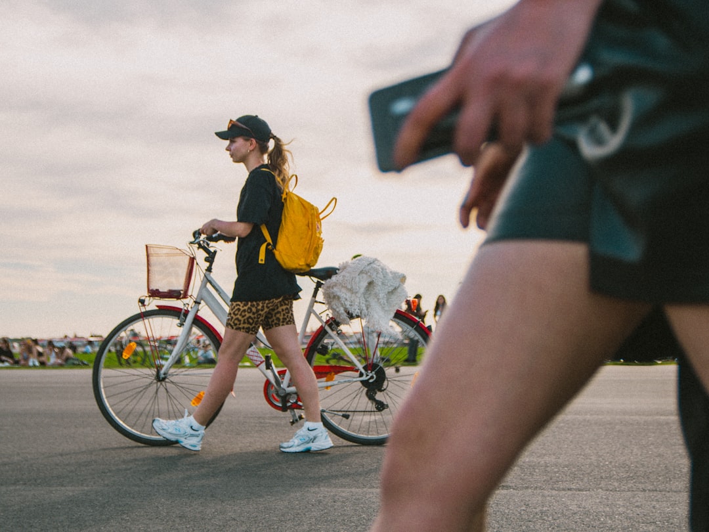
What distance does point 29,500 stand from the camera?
139 inches

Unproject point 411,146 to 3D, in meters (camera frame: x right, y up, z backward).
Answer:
(0.06, 0.13, -0.81)

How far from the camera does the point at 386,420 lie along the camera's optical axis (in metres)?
5.22

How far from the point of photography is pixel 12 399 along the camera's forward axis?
863cm

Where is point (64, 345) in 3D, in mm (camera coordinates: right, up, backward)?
(-10909, -3002, -28172)

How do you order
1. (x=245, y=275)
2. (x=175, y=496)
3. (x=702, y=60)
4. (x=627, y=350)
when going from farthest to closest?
(x=245, y=275), (x=175, y=496), (x=627, y=350), (x=702, y=60)

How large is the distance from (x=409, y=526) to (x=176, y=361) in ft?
15.0

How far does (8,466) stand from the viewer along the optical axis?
14.3ft

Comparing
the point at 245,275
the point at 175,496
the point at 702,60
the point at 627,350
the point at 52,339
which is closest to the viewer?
the point at 702,60

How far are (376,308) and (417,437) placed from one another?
4.23m

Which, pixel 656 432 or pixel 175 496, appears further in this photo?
pixel 656 432

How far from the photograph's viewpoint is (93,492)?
12.0ft

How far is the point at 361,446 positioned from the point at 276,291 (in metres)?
1.30

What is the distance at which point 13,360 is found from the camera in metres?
27.2

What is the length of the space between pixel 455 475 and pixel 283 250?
3852 mm

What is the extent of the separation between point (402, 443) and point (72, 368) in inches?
822

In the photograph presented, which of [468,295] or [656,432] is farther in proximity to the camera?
[656,432]

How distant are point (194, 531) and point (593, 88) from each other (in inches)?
104

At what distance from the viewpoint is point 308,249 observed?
4.80 meters

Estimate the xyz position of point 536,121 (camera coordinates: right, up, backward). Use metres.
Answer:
(0.18, 0.15, -0.75)

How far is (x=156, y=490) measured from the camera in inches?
145

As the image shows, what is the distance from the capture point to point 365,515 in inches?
125

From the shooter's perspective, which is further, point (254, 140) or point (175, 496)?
point (254, 140)
